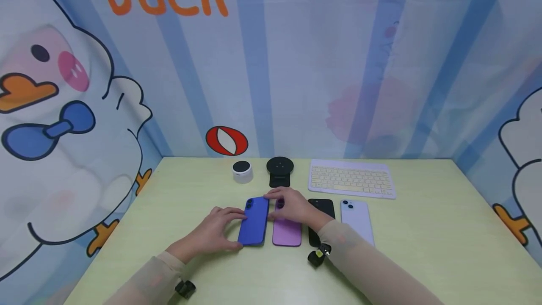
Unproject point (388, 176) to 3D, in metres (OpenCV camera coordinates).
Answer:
(0.357, 0.082, 0.672)

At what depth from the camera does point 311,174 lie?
0.696 meters

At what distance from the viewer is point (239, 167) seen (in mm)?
670

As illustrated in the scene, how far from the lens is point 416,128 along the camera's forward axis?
0.656 m

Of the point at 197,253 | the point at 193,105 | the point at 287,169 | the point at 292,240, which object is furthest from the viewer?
the point at 287,169

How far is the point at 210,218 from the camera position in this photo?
0.513 metres

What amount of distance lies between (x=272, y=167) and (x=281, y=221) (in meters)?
0.204

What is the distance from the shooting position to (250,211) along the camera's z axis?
59.0 cm

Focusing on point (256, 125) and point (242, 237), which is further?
point (256, 125)

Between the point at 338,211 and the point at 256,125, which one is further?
the point at 256,125

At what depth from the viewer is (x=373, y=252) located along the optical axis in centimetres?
39.6

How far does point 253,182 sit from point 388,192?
0.398 meters

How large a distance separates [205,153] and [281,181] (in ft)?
0.978

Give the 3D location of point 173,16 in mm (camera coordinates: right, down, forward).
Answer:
(-213, -325, 471)

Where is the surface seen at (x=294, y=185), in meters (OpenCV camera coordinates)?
(0.070, 0.110, 0.669)

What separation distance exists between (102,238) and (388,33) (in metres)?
0.862

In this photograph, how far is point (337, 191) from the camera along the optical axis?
638mm

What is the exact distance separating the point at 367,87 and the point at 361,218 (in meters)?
0.375

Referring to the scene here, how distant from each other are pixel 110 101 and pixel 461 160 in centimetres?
102.6

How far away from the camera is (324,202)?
611 millimetres

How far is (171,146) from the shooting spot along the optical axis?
0.775m

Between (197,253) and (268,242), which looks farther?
(268,242)

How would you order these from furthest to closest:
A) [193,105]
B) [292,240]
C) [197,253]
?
1. [193,105]
2. [292,240]
3. [197,253]
